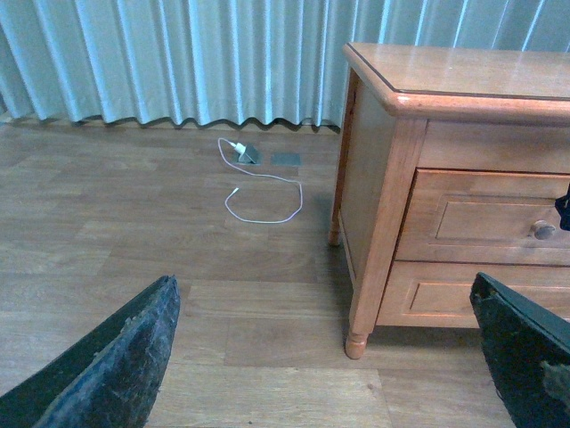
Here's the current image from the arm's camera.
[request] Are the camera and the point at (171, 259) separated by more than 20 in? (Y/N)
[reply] Y
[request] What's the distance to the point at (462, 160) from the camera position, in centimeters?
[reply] 43.5
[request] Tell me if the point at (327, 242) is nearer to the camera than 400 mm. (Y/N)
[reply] N
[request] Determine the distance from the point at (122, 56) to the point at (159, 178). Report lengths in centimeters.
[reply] 67.6
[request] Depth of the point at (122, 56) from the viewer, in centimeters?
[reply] 154.2
